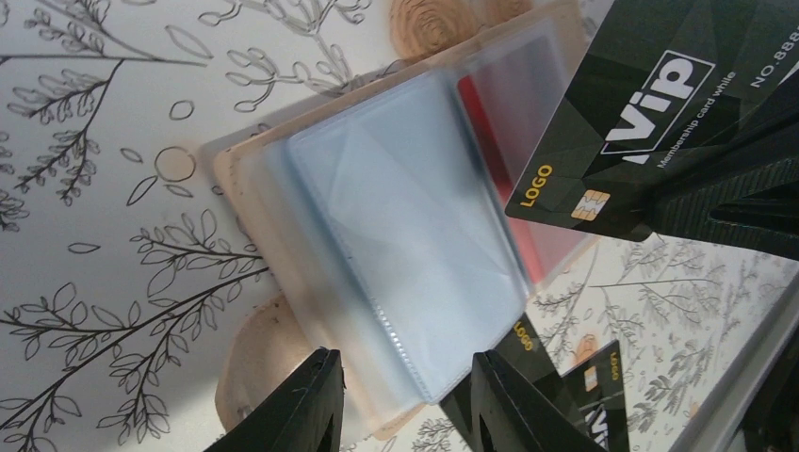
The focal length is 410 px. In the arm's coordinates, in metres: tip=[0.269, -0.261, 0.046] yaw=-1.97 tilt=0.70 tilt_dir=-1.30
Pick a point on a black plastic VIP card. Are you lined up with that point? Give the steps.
Black plastic VIP card: at (689, 60)
Going straight down, the gripper lands at: (352, 339)
Offset right in the picture ≈ 0.062 m
Offset up in the picture ≈ 0.074 m
Picture right, in the arm's axes = (cos(yaw), sin(yaw)) = (cos(-1.97), sin(-1.97)) = (-0.389, -0.921)
Picture up, in the arm's axes = (-sin(yaw), cos(yaw)) = (0.921, -0.389)
Move = offset right · picture right + offset up · picture up = 0.062 · (-0.389, -0.921) + 0.074 · (0.921, -0.389) = (0.044, -0.086) m
Goal = tip + move = (0.269, -0.261) + (0.044, -0.086) = (0.313, -0.347) m
Length of the move = √(0.044² + (-0.086)²) = 0.097 m
Lined up (within 0.02 m)? 0.097 ≥ 0.02, so no
